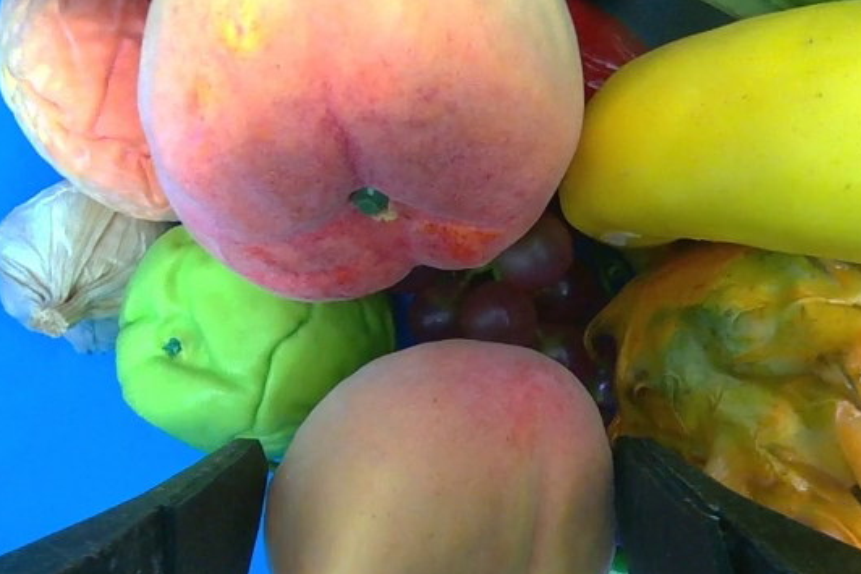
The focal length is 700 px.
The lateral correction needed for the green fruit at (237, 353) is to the left.
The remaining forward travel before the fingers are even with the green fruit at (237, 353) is 0.7 in.
